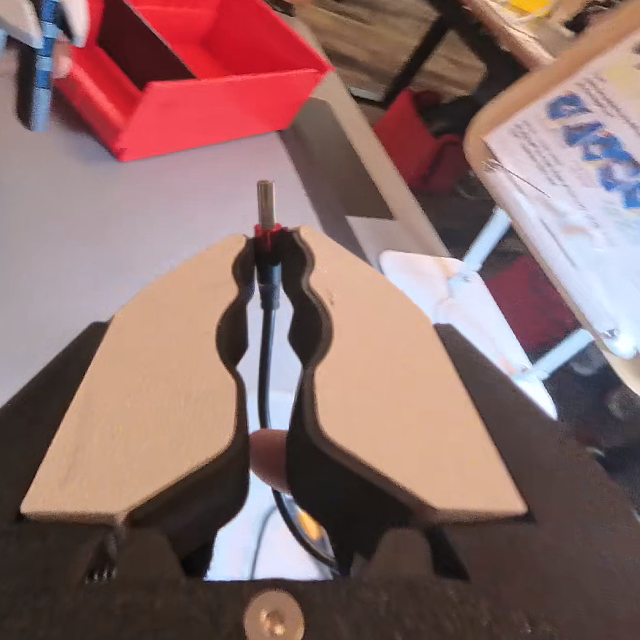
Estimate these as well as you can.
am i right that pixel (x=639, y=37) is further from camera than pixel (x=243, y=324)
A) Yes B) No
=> A
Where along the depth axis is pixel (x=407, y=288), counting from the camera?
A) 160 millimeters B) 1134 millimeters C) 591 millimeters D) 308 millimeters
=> C
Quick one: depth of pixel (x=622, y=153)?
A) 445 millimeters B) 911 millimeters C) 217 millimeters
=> A
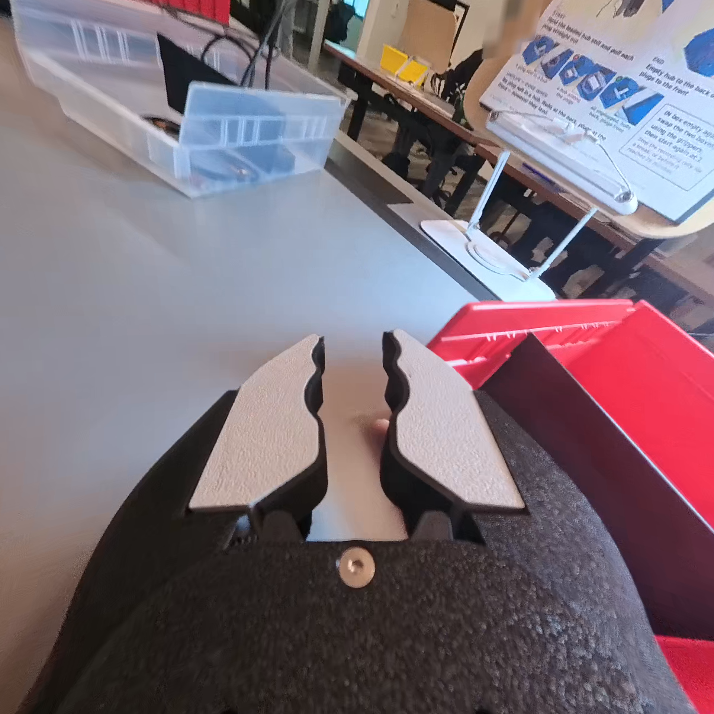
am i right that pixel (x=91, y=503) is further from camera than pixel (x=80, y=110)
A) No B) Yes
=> A
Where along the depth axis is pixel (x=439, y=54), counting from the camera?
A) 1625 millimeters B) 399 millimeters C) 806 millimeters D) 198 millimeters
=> A
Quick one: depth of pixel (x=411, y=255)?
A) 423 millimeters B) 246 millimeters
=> A
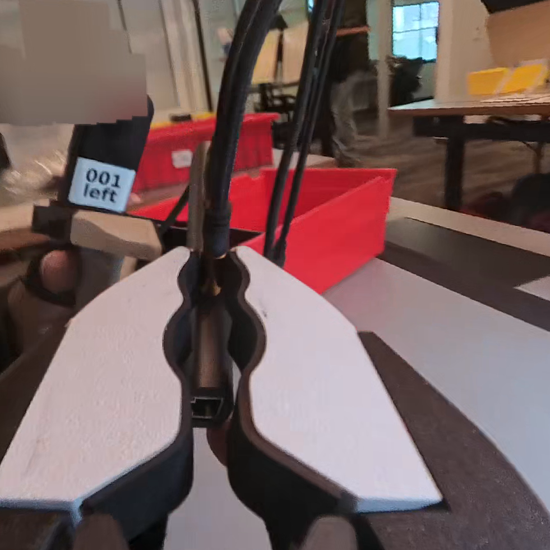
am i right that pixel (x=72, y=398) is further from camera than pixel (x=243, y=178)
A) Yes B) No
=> B
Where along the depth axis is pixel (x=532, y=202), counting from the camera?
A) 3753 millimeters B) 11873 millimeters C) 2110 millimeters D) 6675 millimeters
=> C
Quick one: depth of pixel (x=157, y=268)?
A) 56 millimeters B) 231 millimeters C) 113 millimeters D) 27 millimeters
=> C
